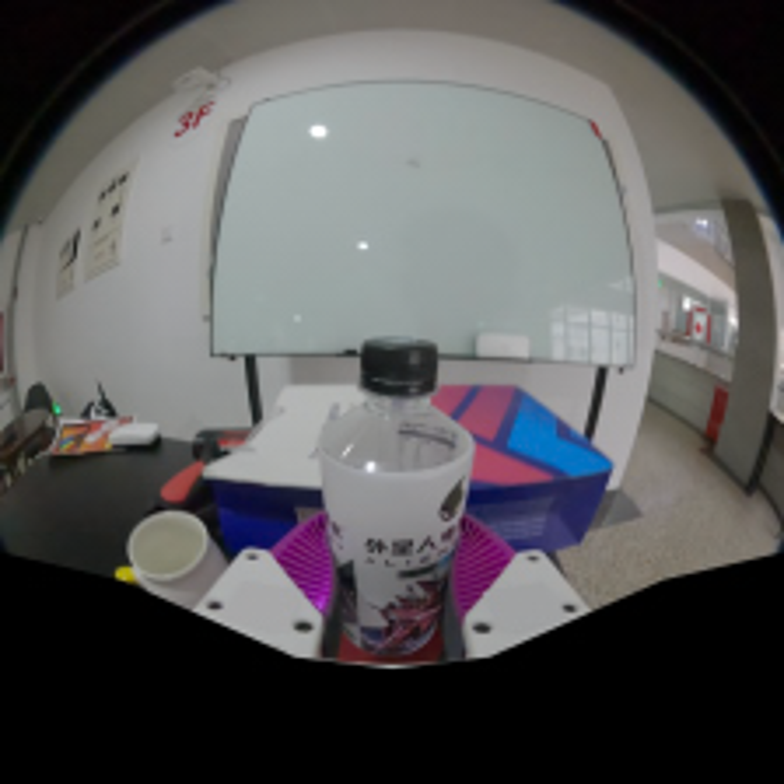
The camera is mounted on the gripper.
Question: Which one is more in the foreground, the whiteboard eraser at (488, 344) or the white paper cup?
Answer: white paper cup

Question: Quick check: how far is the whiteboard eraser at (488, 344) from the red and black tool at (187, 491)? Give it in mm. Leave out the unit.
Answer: 636

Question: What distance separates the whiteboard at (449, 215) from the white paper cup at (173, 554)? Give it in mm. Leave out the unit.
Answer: 806

